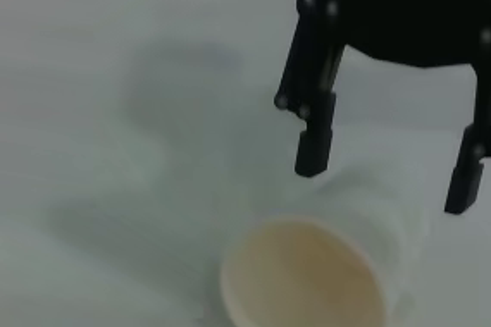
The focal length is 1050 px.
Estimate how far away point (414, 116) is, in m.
0.598
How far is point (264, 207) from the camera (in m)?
0.525
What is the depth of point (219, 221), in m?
0.515
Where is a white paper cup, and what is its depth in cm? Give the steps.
Pixel: (312, 283)
Opposite edges: (277, 215), (388, 326)
Size in pixels = √((388 − 277)² + (326 − 215)²) = 157 px
Actual size ≈ 6.7 cm
Distance = focal length × actual size / size in pixels = 1050 × 6.7 / 157 = 44.8 cm
